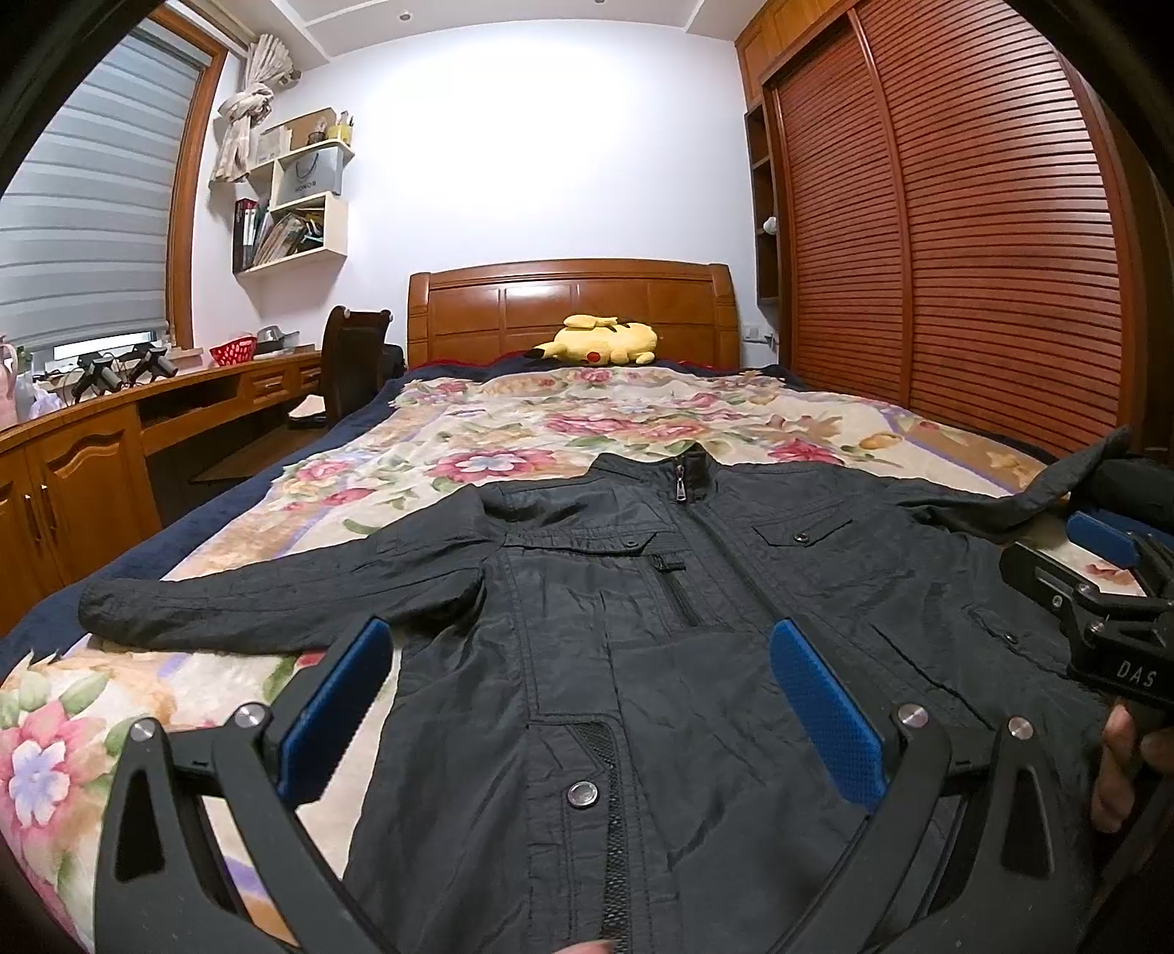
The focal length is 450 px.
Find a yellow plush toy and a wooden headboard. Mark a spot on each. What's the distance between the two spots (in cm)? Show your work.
Yellow plush toy: at (588, 339), depth ≈ 164.4 cm
Wooden headboard: at (483, 312), depth ≈ 178.8 cm
Offset in the image plane ≈ 48.2 cm
Depth offset = 178.8 − 164.4 = 14.4 cm
Total distance = √(offset in the image plane² + depth offset²) = √(48.2² + 14.4²) = 50.3 cm
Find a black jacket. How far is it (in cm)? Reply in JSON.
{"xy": [588, 624], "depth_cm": 30.4}
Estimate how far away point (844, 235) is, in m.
1.118
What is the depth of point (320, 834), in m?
0.135
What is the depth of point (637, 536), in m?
0.432
